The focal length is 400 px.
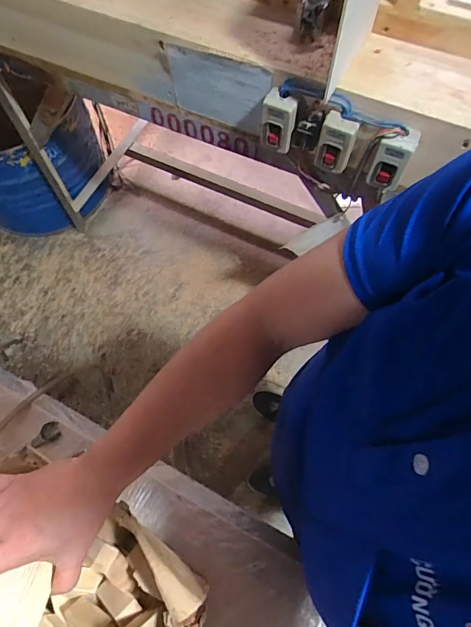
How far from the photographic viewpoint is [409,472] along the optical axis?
0.794ft

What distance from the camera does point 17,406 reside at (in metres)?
0.64

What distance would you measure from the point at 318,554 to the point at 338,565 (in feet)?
0.11

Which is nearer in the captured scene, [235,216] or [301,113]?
[301,113]

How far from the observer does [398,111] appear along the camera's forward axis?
0.64 metres

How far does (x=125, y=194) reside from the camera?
5.987 feet

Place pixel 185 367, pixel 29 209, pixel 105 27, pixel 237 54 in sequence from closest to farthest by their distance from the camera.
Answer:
pixel 185 367, pixel 237 54, pixel 105 27, pixel 29 209

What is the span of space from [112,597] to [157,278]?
127.5cm

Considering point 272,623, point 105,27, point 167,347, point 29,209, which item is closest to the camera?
point 272,623

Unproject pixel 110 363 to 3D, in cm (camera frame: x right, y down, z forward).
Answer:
(-45.7, 18.4, 146.7)

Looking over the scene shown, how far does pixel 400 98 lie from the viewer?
64.6cm

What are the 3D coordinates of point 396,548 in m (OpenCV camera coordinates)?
(0.095, 0.140, 0.238)

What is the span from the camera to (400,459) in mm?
248

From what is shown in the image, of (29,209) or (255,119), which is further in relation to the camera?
(29,209)

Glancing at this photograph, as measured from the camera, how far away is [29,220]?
1692 millimetres

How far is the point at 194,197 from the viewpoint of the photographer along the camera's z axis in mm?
1781

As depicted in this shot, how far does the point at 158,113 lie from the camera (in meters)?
0.92

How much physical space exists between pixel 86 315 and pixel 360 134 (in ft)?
3.96

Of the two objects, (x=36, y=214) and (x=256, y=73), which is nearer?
(x=256, y=73)

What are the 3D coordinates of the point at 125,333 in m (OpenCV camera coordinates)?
(-0.435, 0.080, 1.586)

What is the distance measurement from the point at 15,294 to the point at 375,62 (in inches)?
60.07

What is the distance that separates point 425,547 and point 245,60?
0.76 m

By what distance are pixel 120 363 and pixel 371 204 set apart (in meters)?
1.04
